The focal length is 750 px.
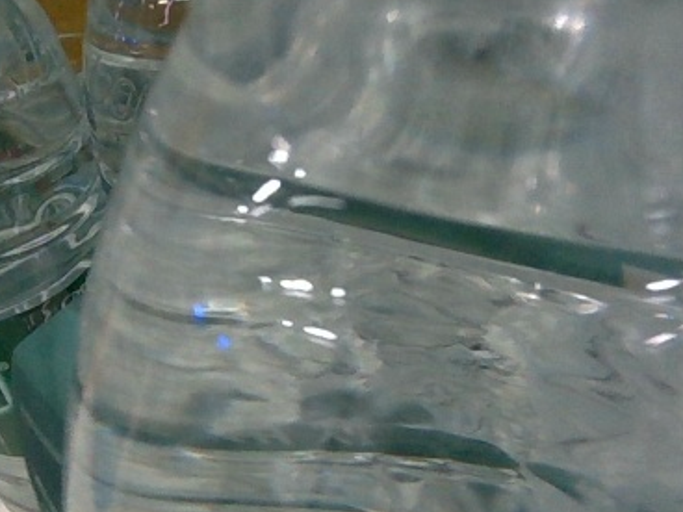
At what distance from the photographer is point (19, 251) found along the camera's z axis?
155mm

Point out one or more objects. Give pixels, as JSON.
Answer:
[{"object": "water bottle", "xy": [459, 375]}]

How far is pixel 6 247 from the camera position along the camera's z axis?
15.3 cm

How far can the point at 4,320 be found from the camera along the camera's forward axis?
16.0cm

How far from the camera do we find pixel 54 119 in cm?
14.9

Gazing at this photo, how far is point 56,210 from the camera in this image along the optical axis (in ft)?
0.510
